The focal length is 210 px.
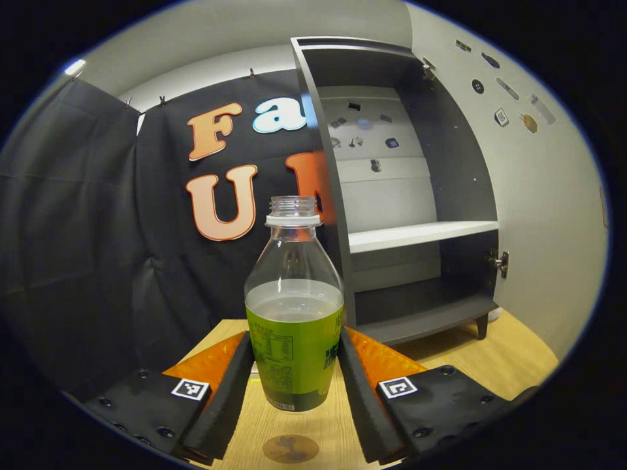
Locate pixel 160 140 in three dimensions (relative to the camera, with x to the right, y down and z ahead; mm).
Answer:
(-735, -542, 724)

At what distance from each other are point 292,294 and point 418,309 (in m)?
0.42

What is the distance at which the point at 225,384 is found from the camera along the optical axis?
6.6cm

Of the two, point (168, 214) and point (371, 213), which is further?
point (168, 214)

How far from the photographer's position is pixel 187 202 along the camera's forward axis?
74.6cm

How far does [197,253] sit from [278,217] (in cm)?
79.4

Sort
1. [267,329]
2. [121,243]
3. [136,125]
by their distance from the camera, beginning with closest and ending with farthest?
[267,329] → [121,243] → [136,125]

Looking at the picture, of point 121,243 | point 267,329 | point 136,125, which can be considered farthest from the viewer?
point 136,125

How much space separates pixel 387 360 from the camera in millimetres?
87

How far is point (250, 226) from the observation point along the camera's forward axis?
0.74 m

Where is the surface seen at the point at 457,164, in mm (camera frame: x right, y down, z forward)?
(393, -213, 434)

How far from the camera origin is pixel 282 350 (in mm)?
98

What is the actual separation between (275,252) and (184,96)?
1.26 metres

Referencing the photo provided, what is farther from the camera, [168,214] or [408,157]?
[168,214]

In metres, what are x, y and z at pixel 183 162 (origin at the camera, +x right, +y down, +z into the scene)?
(-0.557, -0.365, 0.734)

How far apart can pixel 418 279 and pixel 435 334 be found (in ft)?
0.66

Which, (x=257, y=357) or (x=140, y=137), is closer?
(x=257, y=357)

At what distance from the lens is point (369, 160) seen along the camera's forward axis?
1.931ft

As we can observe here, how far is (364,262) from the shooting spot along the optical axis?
0.56m

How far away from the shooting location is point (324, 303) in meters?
0.10

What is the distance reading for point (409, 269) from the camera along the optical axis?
0.56 metres

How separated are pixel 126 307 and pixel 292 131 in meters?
1.01

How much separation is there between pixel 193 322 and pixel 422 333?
874 mm
